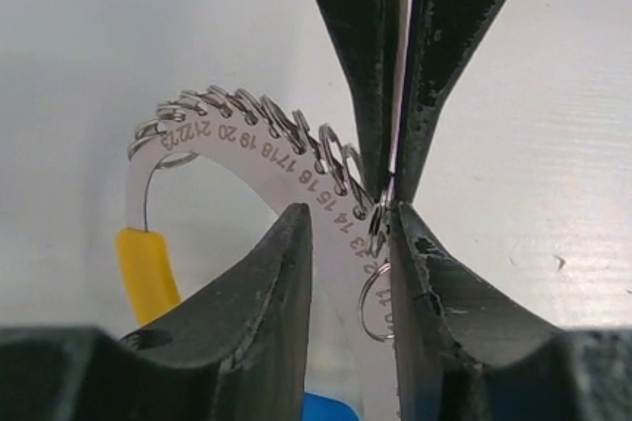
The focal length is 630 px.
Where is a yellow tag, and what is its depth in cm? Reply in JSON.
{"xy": [149, 282], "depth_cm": 21.8}
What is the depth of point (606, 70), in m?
0.295
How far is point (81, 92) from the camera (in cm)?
27.4
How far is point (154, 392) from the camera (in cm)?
4.3
